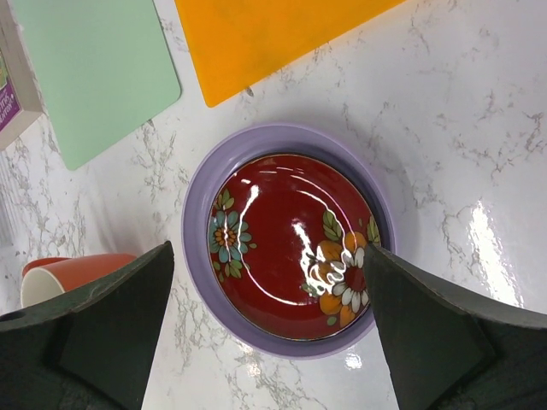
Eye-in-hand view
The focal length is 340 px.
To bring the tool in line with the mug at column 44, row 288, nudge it left.
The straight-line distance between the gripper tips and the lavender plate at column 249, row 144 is 15.8 centimeters.
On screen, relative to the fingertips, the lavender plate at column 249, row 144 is higher.
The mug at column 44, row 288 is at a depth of 34.0 centimeters.
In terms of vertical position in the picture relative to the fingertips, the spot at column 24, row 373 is further down.
